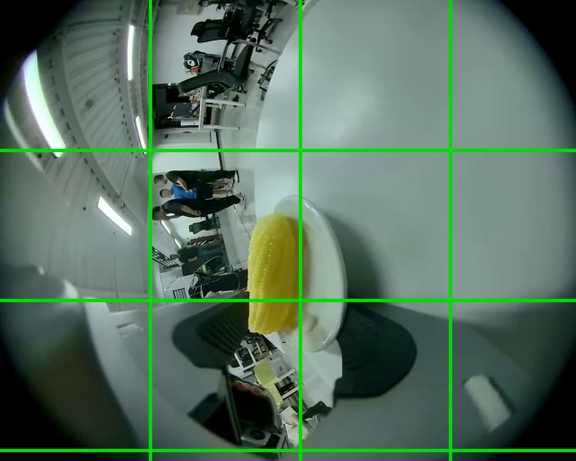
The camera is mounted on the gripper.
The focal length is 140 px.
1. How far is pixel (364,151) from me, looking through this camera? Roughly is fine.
Estimated at 65 mm.
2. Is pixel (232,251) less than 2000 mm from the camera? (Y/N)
N
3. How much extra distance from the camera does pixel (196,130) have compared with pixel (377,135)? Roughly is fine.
Looks like 3442 mm.
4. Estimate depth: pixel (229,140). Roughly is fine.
2714 mm or so.
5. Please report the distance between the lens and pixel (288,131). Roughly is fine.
Maybe 107 mm.
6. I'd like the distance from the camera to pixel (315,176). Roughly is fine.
Around 97 mm.
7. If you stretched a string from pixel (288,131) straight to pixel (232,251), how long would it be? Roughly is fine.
They're about 4146 mm apart.
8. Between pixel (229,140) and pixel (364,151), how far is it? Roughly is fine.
Roughly 3646 mm in a straight line.
